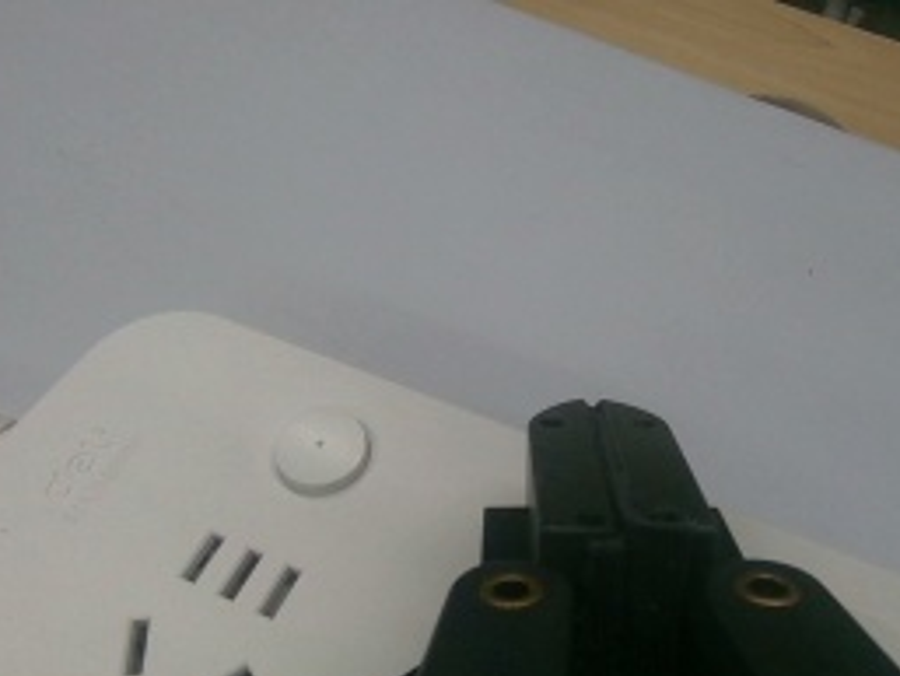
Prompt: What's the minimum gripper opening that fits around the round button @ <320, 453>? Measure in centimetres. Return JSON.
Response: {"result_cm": 1.4}

